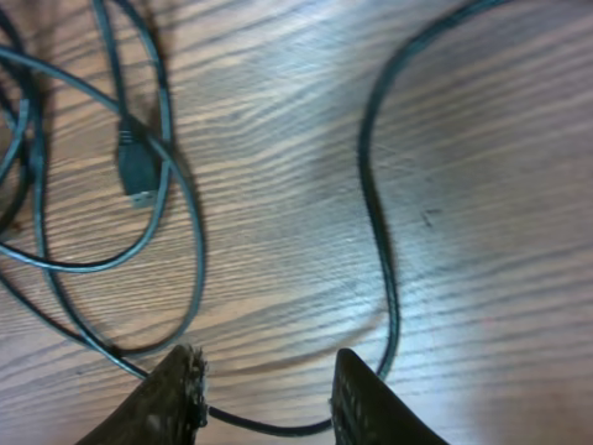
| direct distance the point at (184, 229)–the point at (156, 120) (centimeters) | 5.5 |
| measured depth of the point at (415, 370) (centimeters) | 21.1 |
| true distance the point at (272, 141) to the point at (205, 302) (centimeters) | 9.9 |
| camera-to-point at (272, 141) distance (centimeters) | 17.1 |
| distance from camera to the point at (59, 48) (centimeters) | 16.9 |
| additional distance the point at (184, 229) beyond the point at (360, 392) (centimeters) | 12.7 |
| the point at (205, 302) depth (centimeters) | 21.8 |
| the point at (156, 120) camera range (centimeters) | 17.6 |
